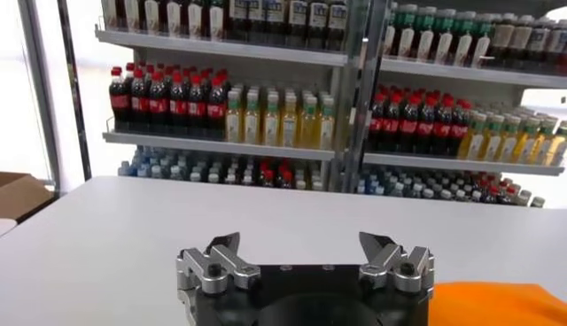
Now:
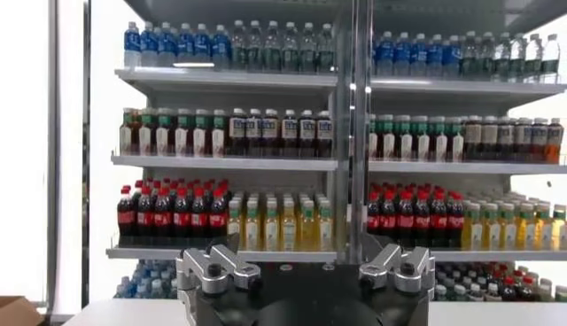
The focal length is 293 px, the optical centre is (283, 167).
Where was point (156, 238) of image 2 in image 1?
[153, 125]
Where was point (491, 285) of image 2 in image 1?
[475, 192]
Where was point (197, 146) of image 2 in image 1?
[192, 26]
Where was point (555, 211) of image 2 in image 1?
[560, 127]
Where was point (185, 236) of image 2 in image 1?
[183, 126]
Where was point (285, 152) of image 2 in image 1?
[291, 41]
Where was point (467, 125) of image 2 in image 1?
[498, 25]
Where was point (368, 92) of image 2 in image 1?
out of view
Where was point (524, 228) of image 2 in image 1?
[523, 142]
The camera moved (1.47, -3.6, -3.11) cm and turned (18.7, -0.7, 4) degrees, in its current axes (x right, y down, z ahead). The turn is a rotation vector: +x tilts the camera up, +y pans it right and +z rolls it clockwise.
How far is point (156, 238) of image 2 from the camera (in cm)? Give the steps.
In image 1: (153, 125)
Lens distortion: small
Corrected for the turn = (153, 125) rotated by (-18.7, 0.7, -4) degrees = (157, 231)
Parallax in y = 231 − 238 = -7 px, too small to triangulate
Depth by eye ≈ 113.8 cm
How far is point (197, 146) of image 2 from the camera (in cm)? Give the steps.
In image 1: (192, 26)
Lens distortion: small
Corrected for the turn = (192, 26) rotated by (-18.7, 0.7, -4) degrees = (198, 137)
Parallax in y = 137 − 146 = -9 px, too small to triangulate
Depth by eye ≈ 116.6 cm
